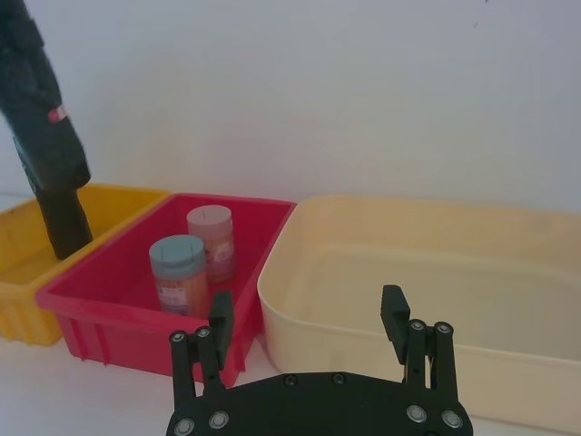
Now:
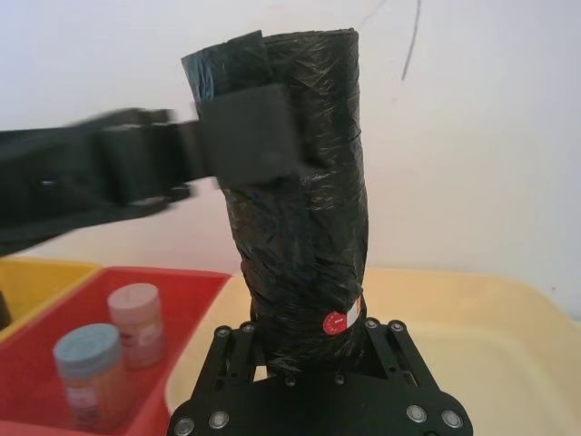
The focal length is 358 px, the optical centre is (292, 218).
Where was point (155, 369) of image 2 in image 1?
[229, 283]
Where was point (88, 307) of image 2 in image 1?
[165, 226]
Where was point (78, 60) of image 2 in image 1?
out of view
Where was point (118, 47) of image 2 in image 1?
out of view
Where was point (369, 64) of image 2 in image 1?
out of view
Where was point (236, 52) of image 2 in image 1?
moved
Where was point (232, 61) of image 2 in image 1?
moved
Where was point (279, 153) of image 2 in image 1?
moved
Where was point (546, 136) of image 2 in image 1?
out of view
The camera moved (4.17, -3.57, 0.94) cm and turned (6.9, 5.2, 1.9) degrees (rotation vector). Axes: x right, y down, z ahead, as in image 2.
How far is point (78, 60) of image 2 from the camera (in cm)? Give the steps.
Same point in image 1: out of view, so can't triangulate
Depth ≈ 46.6 cm
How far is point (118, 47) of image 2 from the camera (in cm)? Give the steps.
Same point in image 1: out of view, so can't triangulate
Depth ≈ 45.2 cm
